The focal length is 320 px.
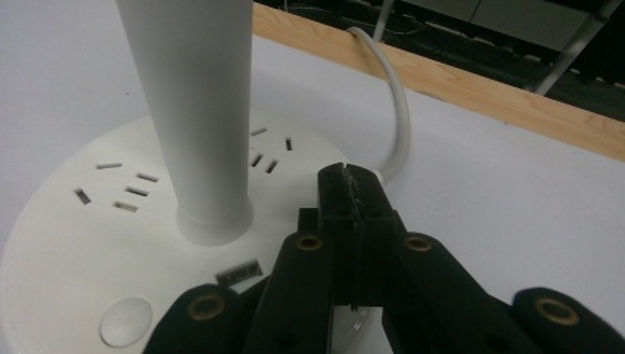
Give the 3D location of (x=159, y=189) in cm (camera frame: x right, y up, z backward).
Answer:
(-5.1, -0.4, -10.8)

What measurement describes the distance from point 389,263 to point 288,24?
29.6cm

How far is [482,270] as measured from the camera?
142 mm

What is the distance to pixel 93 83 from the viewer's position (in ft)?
0.599

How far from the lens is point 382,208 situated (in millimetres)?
79

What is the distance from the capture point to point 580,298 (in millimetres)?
140

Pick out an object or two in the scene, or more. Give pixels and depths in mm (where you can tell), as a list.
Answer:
- round button [127,322]: 82 mm
- white cable [398,111]
- thick stem [199,111]: 64 mm

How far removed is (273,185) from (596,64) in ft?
5.541

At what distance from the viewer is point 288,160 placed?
12.5 centimetres

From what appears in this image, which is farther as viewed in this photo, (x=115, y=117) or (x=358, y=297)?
(x=115, y=117)

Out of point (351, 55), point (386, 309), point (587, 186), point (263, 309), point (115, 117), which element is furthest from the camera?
point (351, 55)

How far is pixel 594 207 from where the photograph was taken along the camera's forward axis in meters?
0.180

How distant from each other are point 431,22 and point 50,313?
217.8cm

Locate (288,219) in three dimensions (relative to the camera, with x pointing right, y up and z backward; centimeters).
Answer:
(-0.8, -1.4, -10.8)

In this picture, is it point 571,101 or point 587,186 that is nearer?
point 587,186

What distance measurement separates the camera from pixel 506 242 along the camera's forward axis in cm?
15.4

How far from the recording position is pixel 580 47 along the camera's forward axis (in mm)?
1282
